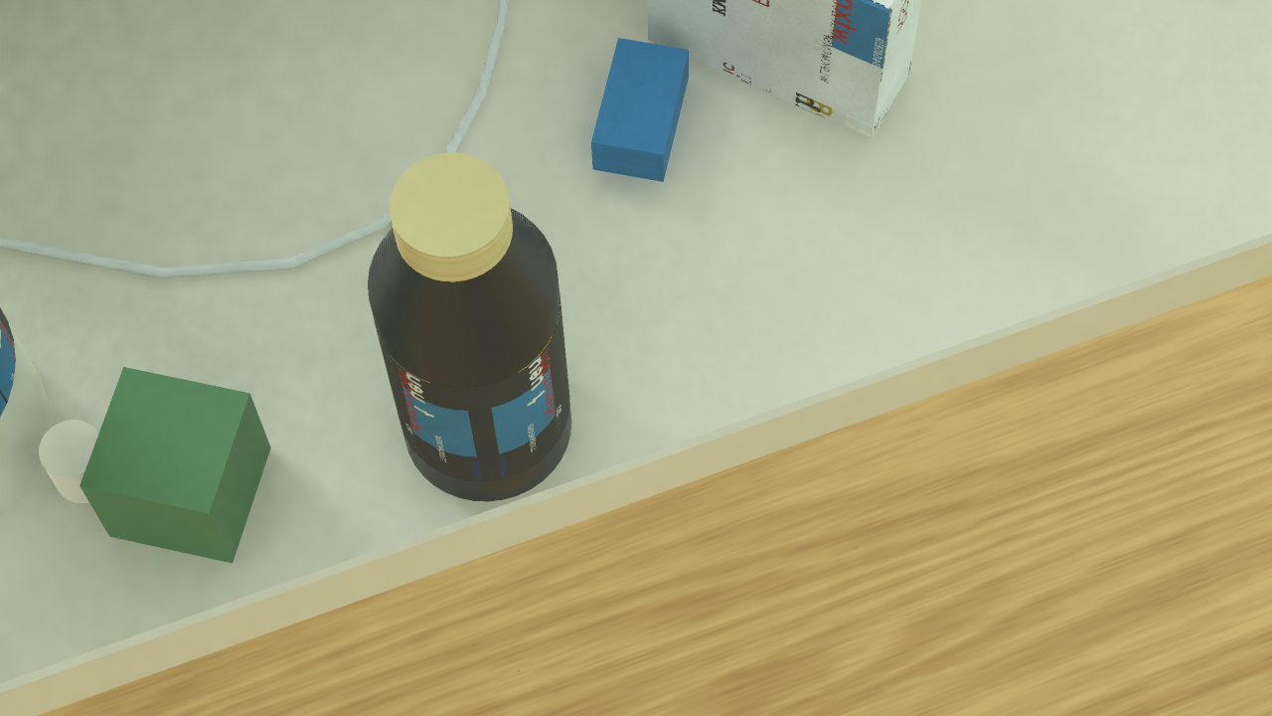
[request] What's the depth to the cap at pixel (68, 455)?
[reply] The camera is 663 mm from the cap at pixel (68, 455).
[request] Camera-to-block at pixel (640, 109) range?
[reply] I'd estimate 716 mm.
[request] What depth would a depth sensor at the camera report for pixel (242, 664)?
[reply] Estimated at 1432 mm.
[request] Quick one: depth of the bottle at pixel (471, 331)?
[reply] About 588 mm from the camera.
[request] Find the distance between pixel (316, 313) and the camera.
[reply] The camera is 705 mm from pixel (316, 313).
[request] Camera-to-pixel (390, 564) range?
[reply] It's 677 mm away.
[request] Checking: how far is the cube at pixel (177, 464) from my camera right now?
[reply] 641 mm from the camera.
